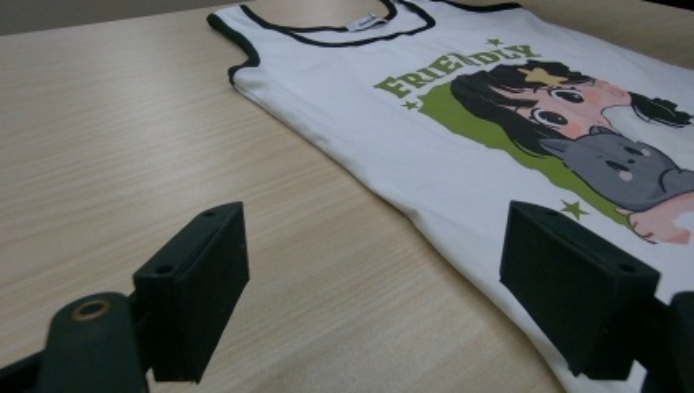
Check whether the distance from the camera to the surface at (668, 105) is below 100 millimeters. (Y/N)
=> N
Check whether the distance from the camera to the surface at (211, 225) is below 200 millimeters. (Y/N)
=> Y
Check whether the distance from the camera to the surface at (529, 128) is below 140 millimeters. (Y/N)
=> N
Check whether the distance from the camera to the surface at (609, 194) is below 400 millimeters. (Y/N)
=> Y
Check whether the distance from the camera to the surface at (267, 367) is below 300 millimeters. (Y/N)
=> Y
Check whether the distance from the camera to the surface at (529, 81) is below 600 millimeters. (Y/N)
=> Y
